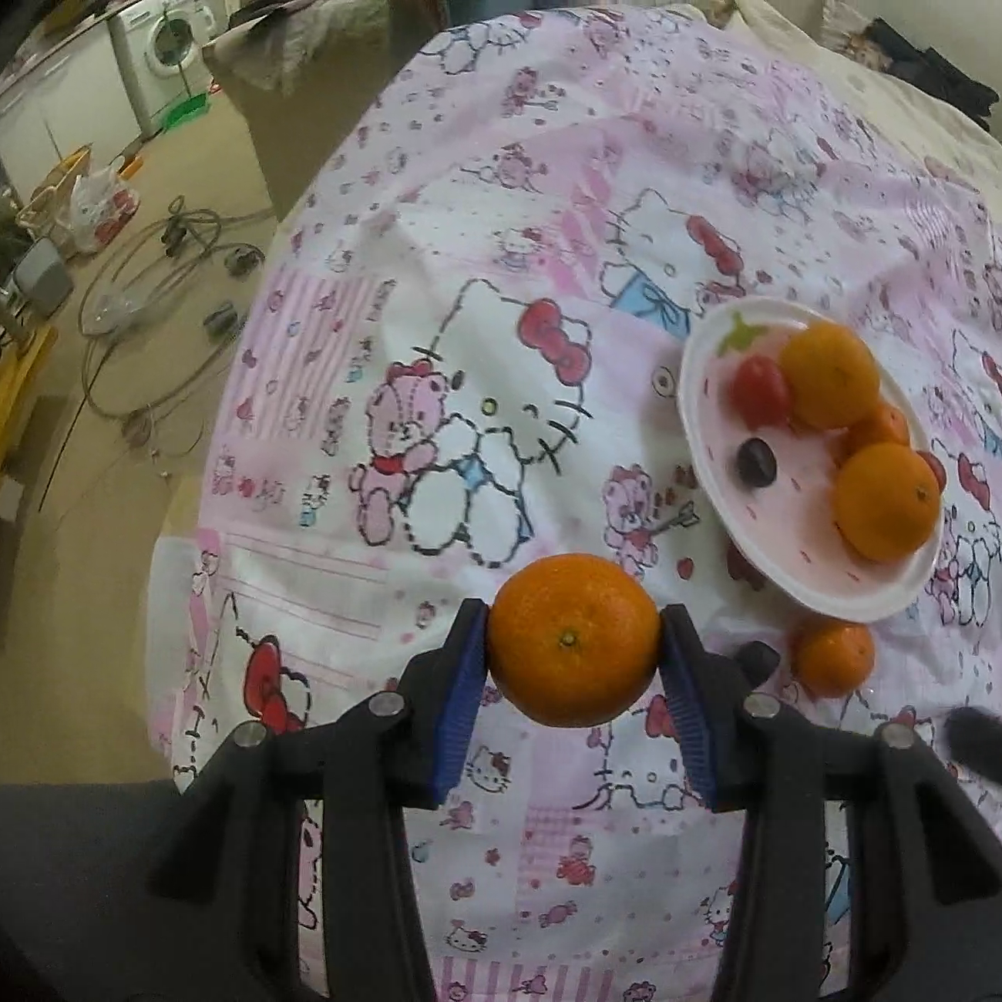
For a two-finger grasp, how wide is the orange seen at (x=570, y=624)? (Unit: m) 0.040 metres.
